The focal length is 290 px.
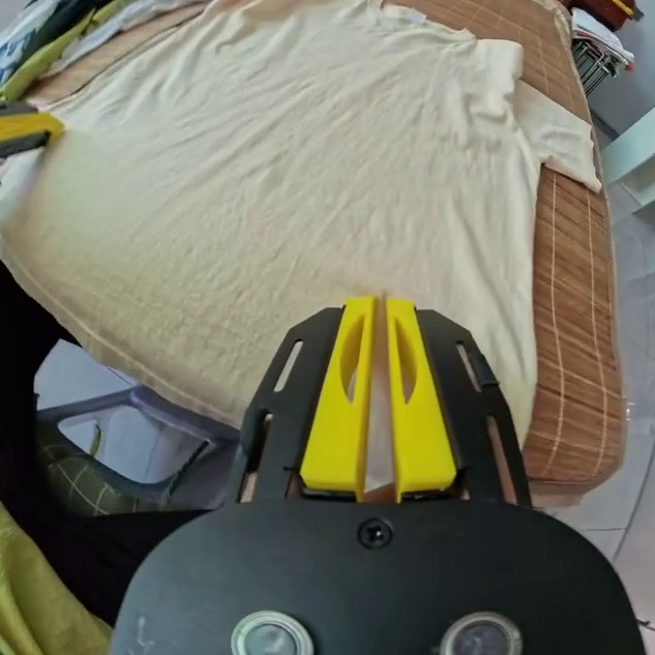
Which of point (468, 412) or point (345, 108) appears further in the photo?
point (345, 108)

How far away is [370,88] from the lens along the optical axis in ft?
0.930

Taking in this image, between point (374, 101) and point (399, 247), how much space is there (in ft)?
0.689

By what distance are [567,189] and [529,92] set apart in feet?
0.788

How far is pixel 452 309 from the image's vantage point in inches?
8.22

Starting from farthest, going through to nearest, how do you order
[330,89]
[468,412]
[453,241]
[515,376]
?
1. [330,89]
2. [453,241]
3. [515,376]
4. [468,412]

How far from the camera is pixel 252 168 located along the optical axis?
0.236 metres

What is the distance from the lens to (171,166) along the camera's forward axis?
227 mm

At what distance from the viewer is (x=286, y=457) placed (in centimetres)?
6.6

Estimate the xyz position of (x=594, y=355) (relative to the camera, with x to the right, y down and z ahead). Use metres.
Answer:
(0.275, 0.034, 0.214)

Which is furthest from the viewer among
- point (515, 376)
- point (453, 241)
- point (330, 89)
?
point (330, 89)

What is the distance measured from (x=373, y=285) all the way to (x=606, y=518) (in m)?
1.759

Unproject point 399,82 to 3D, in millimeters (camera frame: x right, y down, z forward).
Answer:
(82, -330, 292)

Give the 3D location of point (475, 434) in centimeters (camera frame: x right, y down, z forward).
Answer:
(3.6, 2.8, 6.3)

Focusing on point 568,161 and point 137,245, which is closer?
point 137,245

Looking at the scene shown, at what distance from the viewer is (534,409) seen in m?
0.181

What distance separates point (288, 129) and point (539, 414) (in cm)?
35.3

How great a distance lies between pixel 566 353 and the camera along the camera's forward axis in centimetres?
20.8

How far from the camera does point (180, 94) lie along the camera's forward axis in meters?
0.258

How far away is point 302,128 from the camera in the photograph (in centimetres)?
25.7

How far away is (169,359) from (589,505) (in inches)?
64.44

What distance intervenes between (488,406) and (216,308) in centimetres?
17.6

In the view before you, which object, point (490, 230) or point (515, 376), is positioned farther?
point (490, 230)
